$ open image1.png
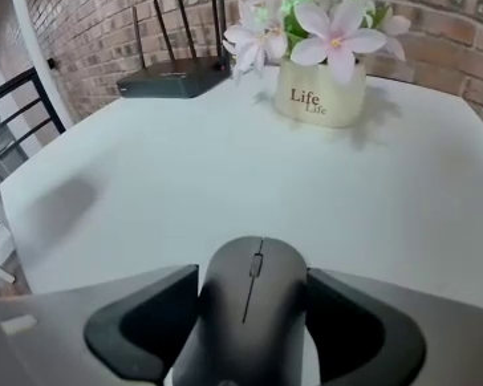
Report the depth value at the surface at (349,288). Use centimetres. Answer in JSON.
{"estimate_cm": 7.9}
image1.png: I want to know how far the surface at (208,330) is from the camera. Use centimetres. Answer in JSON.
{"estimate_cm": 10.5}
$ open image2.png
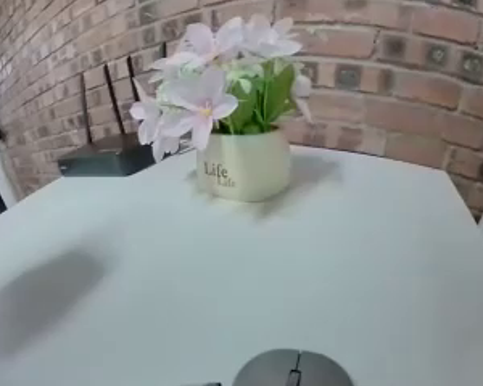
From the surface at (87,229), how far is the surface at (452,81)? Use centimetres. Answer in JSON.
{"estimate_cm": 61.5}
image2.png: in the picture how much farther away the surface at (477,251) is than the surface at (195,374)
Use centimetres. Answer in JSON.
{"estimate_cm": 6.2}
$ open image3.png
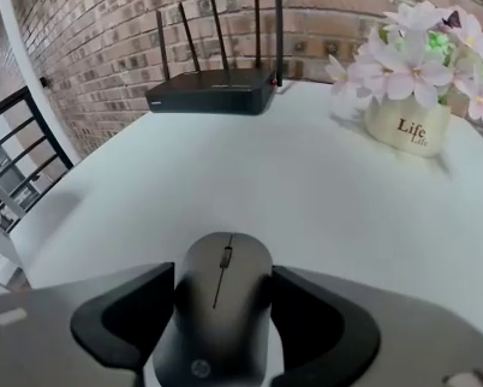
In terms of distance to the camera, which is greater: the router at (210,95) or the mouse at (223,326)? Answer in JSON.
{"estimate": "router"}
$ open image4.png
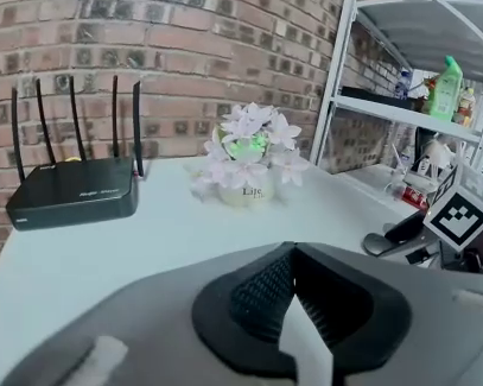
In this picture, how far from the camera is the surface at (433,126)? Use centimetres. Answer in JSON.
{"estimate_cm": 30.2}
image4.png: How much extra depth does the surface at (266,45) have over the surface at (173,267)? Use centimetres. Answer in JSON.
{"estimate_cm": 19.7}
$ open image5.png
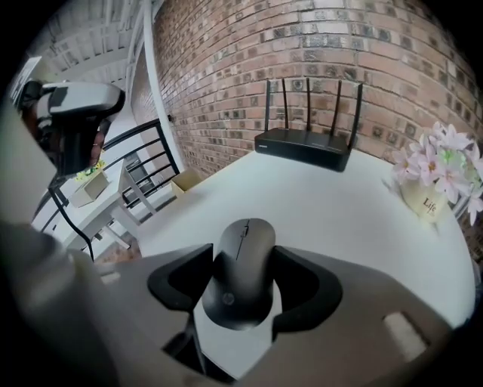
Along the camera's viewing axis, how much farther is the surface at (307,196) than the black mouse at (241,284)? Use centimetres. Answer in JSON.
{"estimate_cm": 10.4}
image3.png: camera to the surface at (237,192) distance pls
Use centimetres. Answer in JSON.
{"estimate_cm": 18.2}
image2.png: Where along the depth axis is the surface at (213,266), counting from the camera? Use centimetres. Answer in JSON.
{"estimate_cm": 20.0}
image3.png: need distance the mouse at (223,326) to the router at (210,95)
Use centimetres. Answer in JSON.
{"estimate_cm": 31.0}
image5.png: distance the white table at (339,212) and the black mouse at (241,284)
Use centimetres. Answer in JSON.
{"estimate_cm": 16.8}
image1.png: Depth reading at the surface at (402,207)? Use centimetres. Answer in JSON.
{"estimate_cm": 14.3}
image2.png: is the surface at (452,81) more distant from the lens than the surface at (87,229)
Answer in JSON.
{"estimate": true}
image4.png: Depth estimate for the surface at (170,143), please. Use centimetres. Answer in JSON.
{"estimate_cm": 52.7}
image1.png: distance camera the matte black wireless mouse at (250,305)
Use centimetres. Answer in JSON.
{"estimate_cm": 10.6}
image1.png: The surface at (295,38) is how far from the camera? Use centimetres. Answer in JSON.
{"estimate_cm": 15.5}
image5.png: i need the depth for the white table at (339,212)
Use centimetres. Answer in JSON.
{"estimate_cm": 14.3}
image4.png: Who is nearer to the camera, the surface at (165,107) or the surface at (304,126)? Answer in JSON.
{"estimate": "surface at (165,107)"}
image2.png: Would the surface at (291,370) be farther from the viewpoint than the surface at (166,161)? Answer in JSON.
{"estimate": false}
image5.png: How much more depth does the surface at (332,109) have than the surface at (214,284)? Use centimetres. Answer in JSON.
{"estimate_cm": 22.8}
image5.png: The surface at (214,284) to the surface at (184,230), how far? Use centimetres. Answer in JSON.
{"estimate_cm": 9.8}
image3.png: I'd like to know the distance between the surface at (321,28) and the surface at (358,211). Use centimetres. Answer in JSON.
{"estimate_cm": 43.8}
